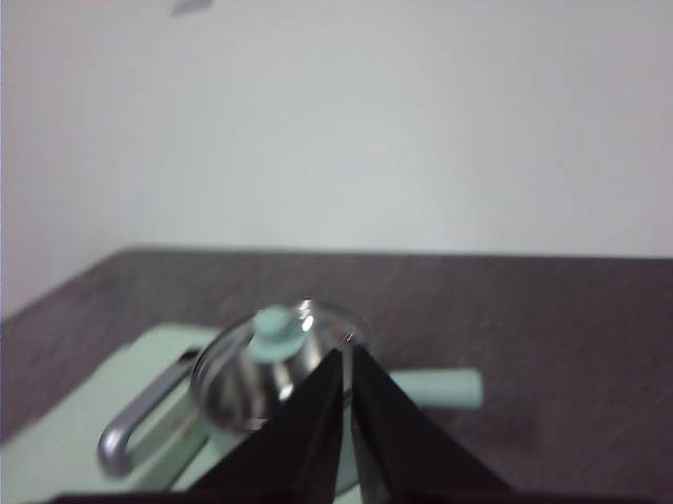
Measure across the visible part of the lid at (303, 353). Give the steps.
True span ≈ 15.3 cm
Opposite edges: (193, 390), (366, 332)
Apparent span = √((366 − 193)² + (390 − 332)²) = 182 px
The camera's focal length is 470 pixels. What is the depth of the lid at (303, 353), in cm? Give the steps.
Distance = focal length × true span ÷ apparent span = 470 × 15.3 ÷ 182 = 39.5 cm
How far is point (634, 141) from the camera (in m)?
0.648
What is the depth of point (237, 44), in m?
0.776
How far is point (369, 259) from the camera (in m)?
0.866
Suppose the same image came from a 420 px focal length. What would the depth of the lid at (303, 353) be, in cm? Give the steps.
Distance = focal length × true span ÷ apparent span = 420 × 15.3 ÷ 182 = 35.3 cm
